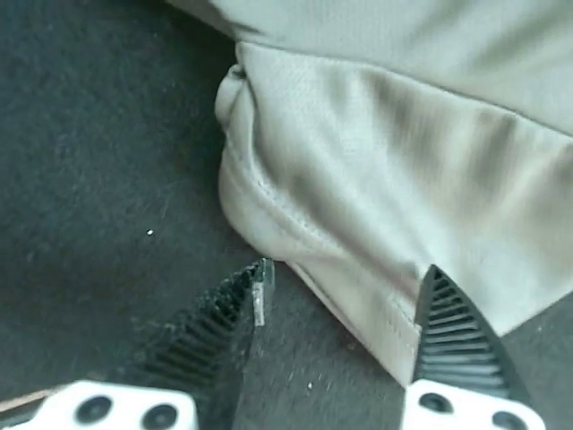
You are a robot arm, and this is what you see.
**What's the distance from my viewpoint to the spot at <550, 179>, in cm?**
Around 14.8 cm.

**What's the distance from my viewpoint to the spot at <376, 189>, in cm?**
Around 14.7 cm.

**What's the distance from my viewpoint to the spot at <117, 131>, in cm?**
Around 12.2 cm.

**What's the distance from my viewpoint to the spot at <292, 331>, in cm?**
Around 15.0 cm.

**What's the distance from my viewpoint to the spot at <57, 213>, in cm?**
Around 13.0 cm.

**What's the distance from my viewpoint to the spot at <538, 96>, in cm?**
Around 14.1 cm.

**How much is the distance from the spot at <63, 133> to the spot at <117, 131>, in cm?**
Around 1.6 cm, point to point.

